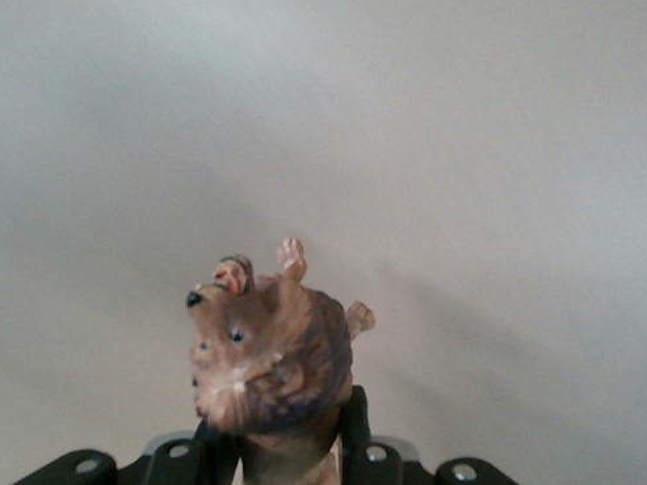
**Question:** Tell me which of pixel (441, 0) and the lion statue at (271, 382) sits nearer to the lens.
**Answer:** The lion statue at (271, 382) is nearer the lens.

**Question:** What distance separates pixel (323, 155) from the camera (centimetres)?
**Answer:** Somewhere near 24.5 cm.

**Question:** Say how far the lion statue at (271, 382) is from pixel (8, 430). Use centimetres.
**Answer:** That's roughly 28.8 cm.

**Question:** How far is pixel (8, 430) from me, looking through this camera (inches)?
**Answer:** 12.2 in.

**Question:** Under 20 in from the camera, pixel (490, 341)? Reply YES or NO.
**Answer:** YES.

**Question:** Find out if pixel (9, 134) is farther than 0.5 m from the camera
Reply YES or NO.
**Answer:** NO.

